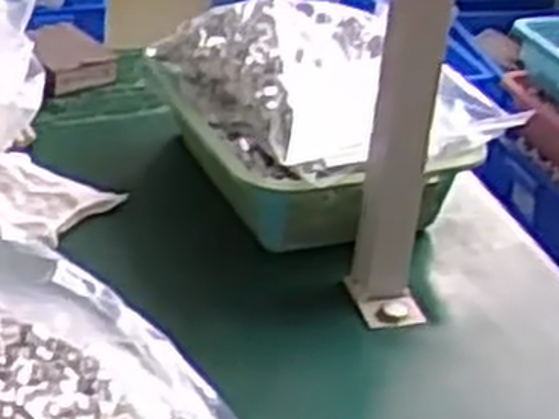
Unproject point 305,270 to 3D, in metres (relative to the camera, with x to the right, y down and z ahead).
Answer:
(0.018, 0.042, 0.814)

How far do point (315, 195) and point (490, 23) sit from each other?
143.5 cm

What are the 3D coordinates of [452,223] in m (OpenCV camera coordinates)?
(0.129, 0.010, 0.874)

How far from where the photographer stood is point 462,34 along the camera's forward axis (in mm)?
2091

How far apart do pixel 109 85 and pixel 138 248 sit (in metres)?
0.254

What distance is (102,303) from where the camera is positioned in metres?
0.534

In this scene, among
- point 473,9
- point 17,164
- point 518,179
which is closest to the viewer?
point 17,164

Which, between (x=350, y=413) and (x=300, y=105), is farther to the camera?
(x=300, y=105)

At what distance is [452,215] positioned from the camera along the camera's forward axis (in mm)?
880

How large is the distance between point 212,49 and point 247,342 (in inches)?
9.61

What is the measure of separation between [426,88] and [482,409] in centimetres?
19.8

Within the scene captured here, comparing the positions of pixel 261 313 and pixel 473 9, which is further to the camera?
pixel 473 9

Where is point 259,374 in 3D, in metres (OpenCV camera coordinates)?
(-0.013, 0.106, 0.746)

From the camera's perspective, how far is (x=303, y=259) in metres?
0.821

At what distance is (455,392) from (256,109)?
0.796ft

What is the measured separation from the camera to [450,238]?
2.832 ft

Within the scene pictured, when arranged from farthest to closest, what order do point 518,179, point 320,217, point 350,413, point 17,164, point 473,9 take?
1. point 473,9
2. point 518,179
3. point 17,164
4. point 320,217
5. point 350,413

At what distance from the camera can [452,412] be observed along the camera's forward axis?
0.715m

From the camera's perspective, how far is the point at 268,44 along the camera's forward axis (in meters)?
0.850

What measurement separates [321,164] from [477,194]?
6.73 inches

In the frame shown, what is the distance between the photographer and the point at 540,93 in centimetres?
176.0

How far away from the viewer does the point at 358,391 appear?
731 mm

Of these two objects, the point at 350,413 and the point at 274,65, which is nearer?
the point at 350,413
